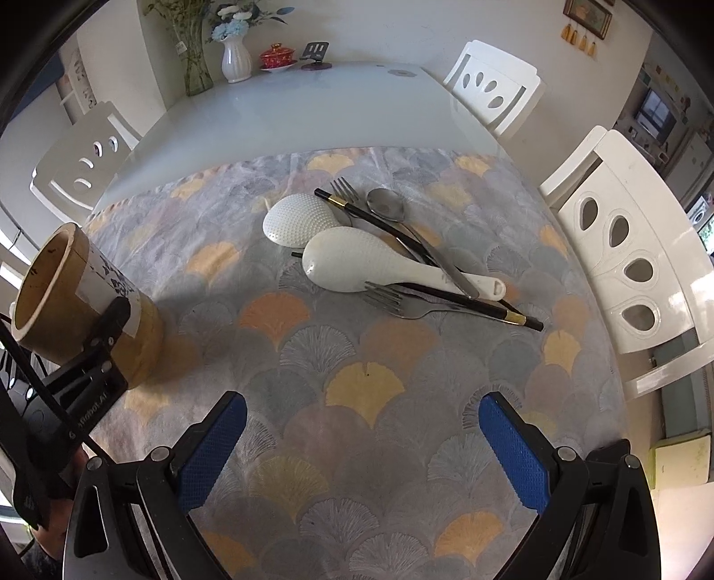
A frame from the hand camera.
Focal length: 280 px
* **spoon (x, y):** (388, 203)
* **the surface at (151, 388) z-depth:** 19 centimetres
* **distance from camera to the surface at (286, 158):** 31 centimetres
